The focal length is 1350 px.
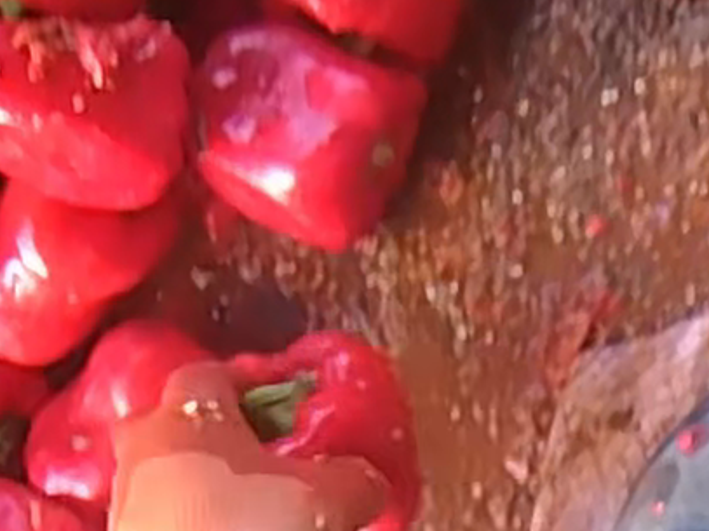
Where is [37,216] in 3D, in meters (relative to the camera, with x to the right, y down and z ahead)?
(-0.145, -0.022, 0.635)

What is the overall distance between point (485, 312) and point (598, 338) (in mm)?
57

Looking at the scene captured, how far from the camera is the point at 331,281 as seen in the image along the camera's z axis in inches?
26.77

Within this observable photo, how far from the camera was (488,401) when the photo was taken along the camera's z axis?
0.66m

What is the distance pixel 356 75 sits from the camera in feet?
2.01

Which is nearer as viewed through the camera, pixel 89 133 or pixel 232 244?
pixel 89 133

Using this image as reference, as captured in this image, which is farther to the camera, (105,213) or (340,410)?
(105,213)

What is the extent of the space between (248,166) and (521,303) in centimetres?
14.8

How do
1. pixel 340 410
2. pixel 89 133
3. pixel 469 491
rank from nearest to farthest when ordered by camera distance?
pixel 340 410 → pixel 89 133 → pixel 469 491

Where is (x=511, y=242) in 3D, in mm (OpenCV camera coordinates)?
(77, -11, 660)

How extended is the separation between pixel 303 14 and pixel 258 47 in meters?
0.03

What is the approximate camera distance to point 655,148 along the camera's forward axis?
2.123 feet

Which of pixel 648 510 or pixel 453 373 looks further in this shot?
pixel 453 373

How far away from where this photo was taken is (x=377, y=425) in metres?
0.54

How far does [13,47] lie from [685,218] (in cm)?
31.3

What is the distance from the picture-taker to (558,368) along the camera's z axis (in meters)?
0.65

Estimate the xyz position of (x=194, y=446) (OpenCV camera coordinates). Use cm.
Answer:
(-5.8, 6.6, 49.5)

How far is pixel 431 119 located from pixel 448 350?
115mm

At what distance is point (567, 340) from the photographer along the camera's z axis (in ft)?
2.13

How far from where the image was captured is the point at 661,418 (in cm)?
62.8

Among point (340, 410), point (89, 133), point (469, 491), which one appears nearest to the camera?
point (340, 410)

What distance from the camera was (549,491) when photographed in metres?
0.64

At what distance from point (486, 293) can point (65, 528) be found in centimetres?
22.7
